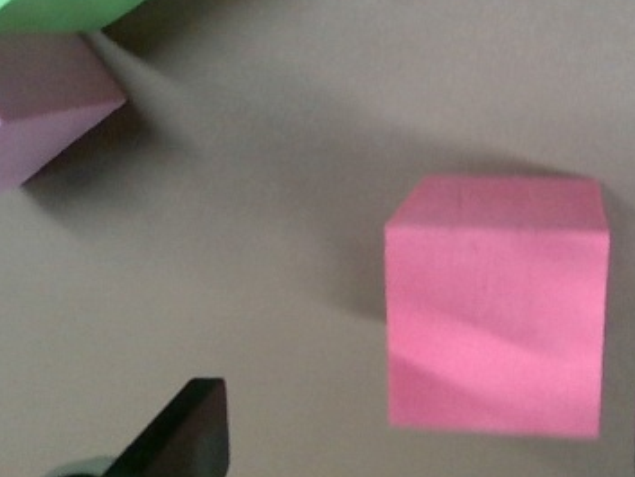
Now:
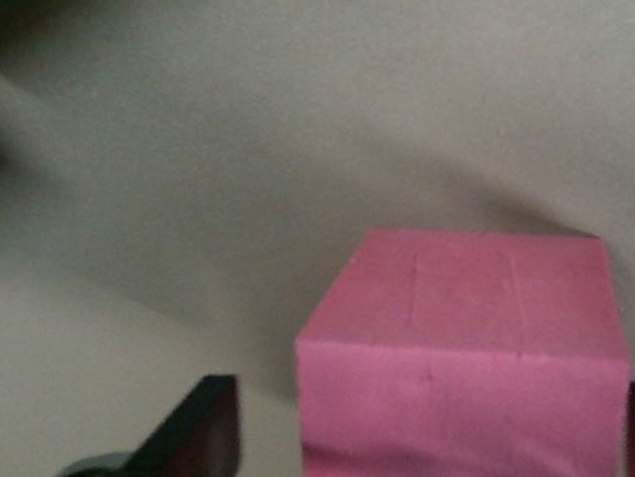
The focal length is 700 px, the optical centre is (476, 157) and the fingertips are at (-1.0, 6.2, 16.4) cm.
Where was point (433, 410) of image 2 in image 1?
[478, 271]
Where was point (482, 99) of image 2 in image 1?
[506, 76]
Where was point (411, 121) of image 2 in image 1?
[454, 95]
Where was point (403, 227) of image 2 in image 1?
[450, 174]
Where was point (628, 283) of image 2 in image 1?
[621, 213]
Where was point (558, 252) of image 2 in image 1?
[563, 185]
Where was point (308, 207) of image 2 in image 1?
[377, 163]
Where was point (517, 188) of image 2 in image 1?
[532, 145]
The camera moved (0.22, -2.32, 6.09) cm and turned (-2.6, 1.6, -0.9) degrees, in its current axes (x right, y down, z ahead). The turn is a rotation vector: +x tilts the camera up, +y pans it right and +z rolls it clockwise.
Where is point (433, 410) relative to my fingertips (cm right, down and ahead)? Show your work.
Match in image 1: (478, 271)
Lens distortion: small
Corrected for the turn = (478, 271) rotated by (2.6, -1.6, 0.9) degrees = (457, 239)
Shift in y = 239 - 410 = -171 px
Pixels from centre = 239 - 157 = 82 px
Depth = (focal length * move down - pixels from centre * move ahead) / shift = (700 * (-2.32) - 82 * 6.09) / (-171) = (-1624 - 499.38) / (-171) = -2123.38 / (-171) = 12.4 cm
Right of the camera = (x - centre x) * depth / focal length = (433 - 476) * 12.4 / 700 = -0.8 cm
Down from the camera = (y - centre y) * depth / focal length = (410 - 157) * 12.4 / 700 = 4.5 cm
Offset = (right, down, depth) - fingertips = (-0.8, 4.5, 12.4) - (-1.0, 6.2, 16.4) = (0.2, -1.7, -4.0) cm
Is that point where the fingertips would close? no
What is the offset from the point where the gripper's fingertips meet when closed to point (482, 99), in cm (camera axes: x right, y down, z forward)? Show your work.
Match in image 1: (506, 76)
Lens distortion: small
Corrected for the turn = (506, 76) rotated by (2.6, -1.6, 0.9) degrees = (488, 44)
Shift in y = 44 - 99 = -55 px
Pixels from centre = 44 - 157 = -113 px
Depth = (focal length * move down - pixels from centre * move ahead) / shift = (700 * (-2.32) - (-113) * 6.09) / (-55) = (-1624 - (-688.17)) / (-55) = -935.83 / (-55) = 17.0 cm
Right of the camera = (x - centre x) * depth / focal length = (482 - 476) * 17.0 / 700 = 0.1 cm
Down from the camera = (y - centre y) * depth / focal length = (99 - 157) * 17.0 / 700 = -1.4 cm
Offset = (right, down, depth) - fingertips = (0.1, -1.4, 17.0) - (-1.0, 6.2, 16.4) = (1.1, -7.6, 0.6) cm
Is that point where the fingertips would close? no
